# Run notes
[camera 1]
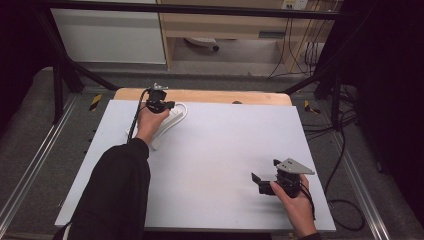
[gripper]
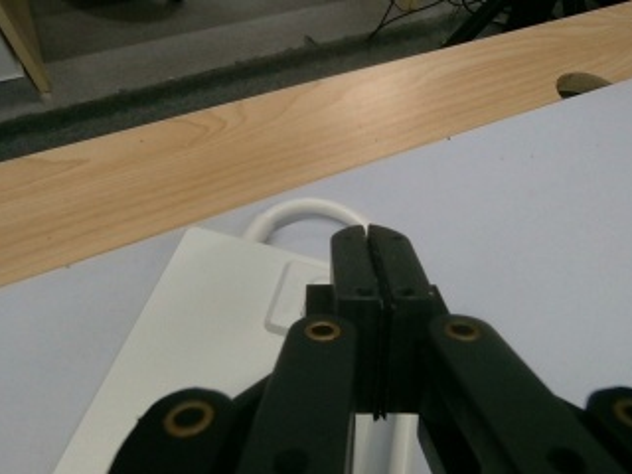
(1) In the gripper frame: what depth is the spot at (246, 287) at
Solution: 15.6 cm.
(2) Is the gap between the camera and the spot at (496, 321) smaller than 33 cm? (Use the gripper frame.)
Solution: Yes.
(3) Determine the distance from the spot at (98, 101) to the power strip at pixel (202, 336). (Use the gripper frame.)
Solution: 124.5 cm.
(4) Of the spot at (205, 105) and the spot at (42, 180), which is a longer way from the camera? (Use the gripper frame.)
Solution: The spot at (205, 105).
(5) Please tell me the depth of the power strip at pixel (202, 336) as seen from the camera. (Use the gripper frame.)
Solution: 14.5 cm.
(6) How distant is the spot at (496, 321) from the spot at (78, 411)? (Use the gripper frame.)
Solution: 16.7 cm.
